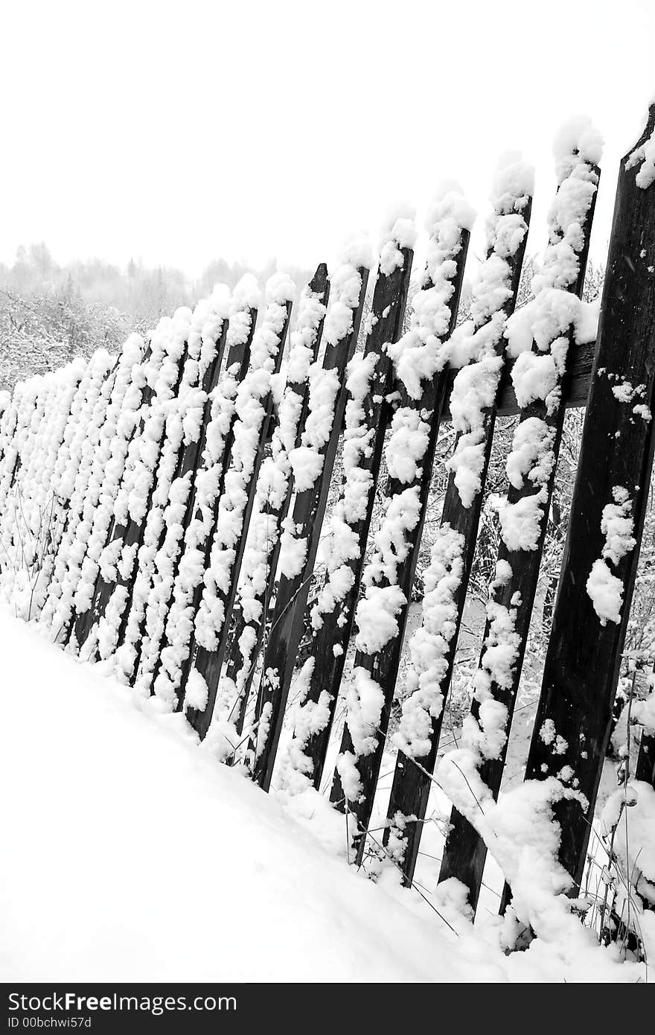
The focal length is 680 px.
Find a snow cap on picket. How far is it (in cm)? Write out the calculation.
Position in the image: (397, 236)
Edges: (386, 275), (405, 203)
Size in pixels = √((405 − 386)² + (275 − 203)²) = 74 px
True size ≈ 14.0 cm
Depth = focal length × true size / size in pixels = 680 × 14.0 / 74 = 128.6 cm
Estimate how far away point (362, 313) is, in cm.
133.5
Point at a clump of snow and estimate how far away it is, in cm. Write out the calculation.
Position in the image: (614, 554)
Edges: (601, 624), (622, 485)
Size in pixels = √((622 − 601)² + (624 − 485)²) = 141 px
True size ≈ 19.0 cm
Depth = focal length × true size / size in pixels = 680 × 19.0 / 141 = 91.6 cm
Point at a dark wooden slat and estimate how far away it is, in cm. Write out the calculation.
Position in the image: (516, 604)
Edges: (470, 904), (594, 169)
Size in pixels = √((594 − 470)² + (904 − 169)²) = 745 px
True size ≈ 110.5 cm
Depth = focal length × true size / size in pixels = 680 × 110.5 / 745 = 100.9 cm
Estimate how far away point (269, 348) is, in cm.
156.2
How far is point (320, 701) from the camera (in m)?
1.242
